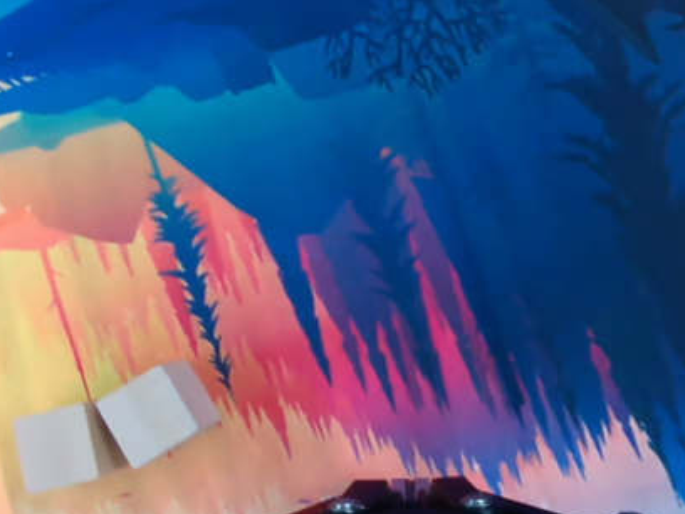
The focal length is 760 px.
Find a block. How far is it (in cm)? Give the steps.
Pixel: (158, 412)
Opposite edges: (138, 376), (178, 445)
Span in the image = √((178 - 138)² + (445 - 376)²) = 80 px
Real span ≈ 3.1 cm
Distance = focal length · real span / span in the image = 760 · 3.1 / 80 = 29.4 cm
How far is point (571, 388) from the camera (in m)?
0.313
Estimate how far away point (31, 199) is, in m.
0.332
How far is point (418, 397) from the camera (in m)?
0.318
